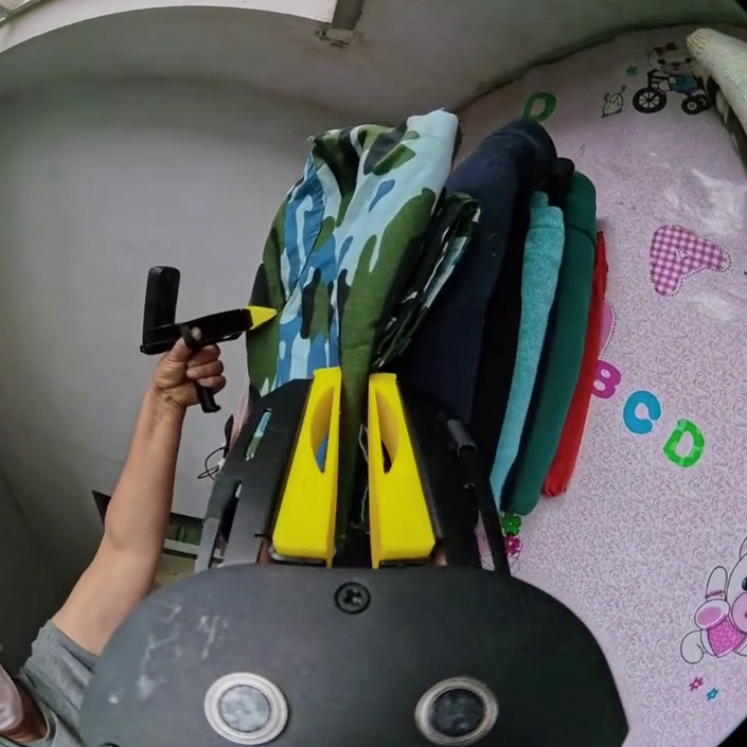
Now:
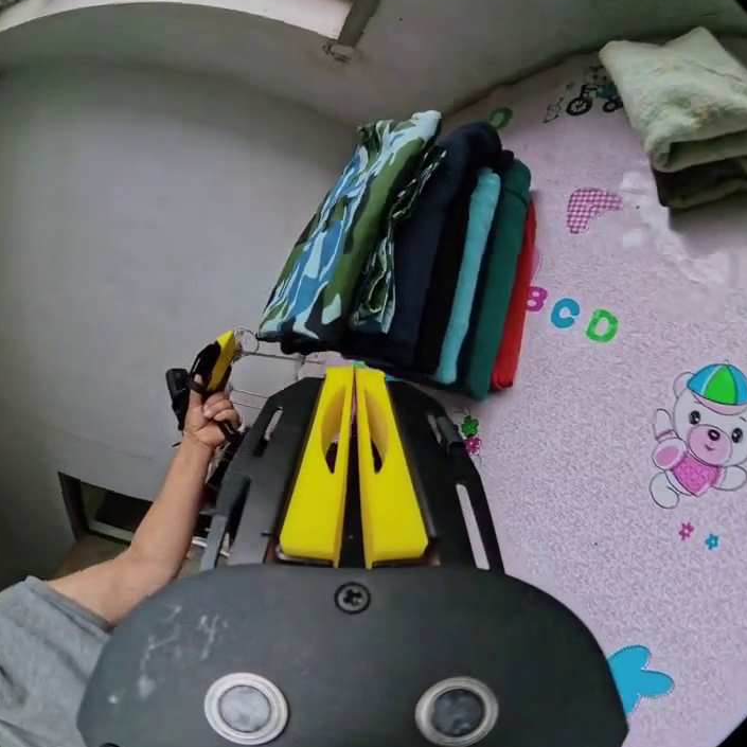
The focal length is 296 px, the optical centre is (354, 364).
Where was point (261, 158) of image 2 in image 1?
[264, 166]
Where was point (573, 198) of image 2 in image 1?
[658, 238]
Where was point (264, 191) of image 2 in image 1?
[272, 202]
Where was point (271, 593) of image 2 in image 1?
on the gripper
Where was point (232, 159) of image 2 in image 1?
[233, 171]
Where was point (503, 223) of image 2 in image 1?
[573, 282]
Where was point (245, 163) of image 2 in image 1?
[248, 174]
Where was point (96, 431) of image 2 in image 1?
[125, 455]
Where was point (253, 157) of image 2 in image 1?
[256, 166]
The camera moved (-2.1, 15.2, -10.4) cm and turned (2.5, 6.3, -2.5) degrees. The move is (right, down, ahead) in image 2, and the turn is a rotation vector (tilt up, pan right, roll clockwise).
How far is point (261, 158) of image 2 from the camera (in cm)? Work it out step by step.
Same point in image 1: (264, 166)
Lens distortion: too large to triangulate
Depth ≈ 111.4 cm
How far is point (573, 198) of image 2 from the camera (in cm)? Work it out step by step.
Same point in image 1: (658, 238)
Lens distortion: too large to triangulate
Depth ≈ 37.1 cm
